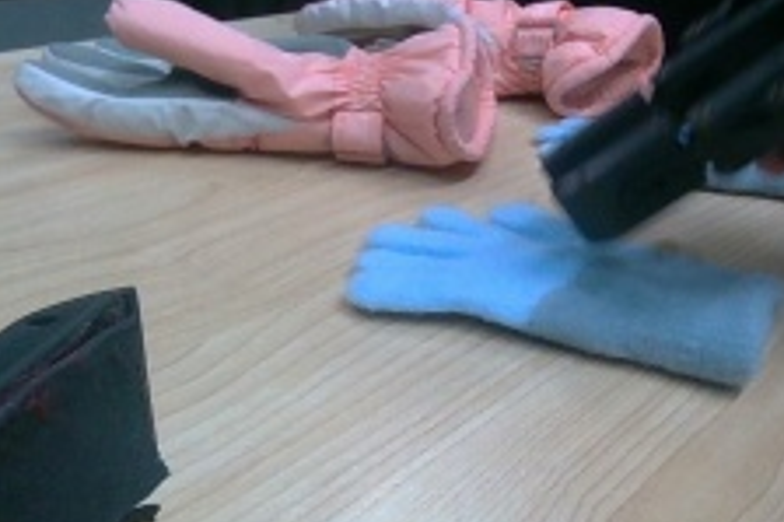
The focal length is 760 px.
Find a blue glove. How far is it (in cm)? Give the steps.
Position in the image: (624, 303)
Edges: (368, 240), (772, 325)
Span in the image = sqrt((772 - 368)^2 + (325 - 240)^2) = 413 px
Actual span ≈ 13.4 cm
Distance from the camera = focal length * actual span / span in the image = 760 * 13.4 / 413 = 24.7 cm
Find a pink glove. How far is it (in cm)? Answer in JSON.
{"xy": [386, 106], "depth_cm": 31.9}
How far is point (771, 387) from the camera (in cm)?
22.1
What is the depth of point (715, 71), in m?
0.23
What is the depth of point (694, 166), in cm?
21.2
